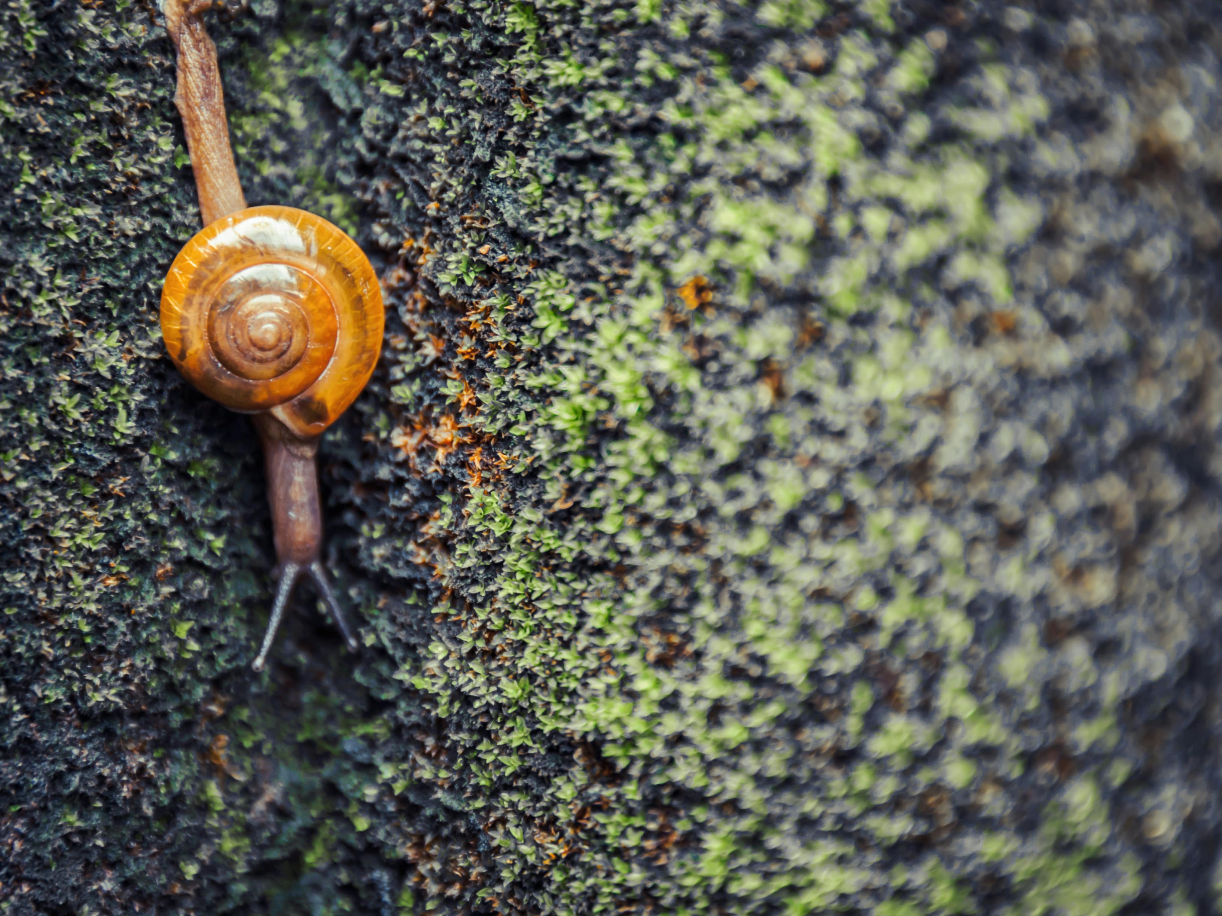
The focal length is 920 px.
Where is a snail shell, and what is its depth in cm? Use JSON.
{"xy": [274, 316], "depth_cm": 7.6}
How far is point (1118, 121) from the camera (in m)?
0.068
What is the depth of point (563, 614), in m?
0.075
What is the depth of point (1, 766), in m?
0.074
